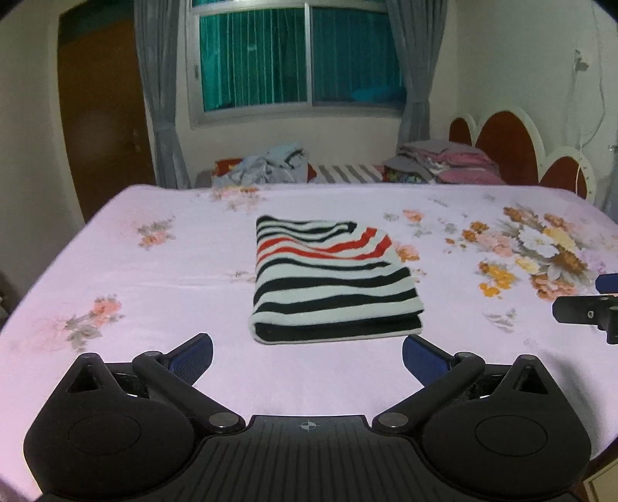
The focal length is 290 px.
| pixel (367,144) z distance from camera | 2.0m |
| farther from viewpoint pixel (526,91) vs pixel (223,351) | Pixel (526,91) |
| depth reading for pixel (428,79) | 1.7m |
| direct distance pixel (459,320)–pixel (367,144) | 2.0m |
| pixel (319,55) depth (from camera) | 1.7m |
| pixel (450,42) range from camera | 1.6m |
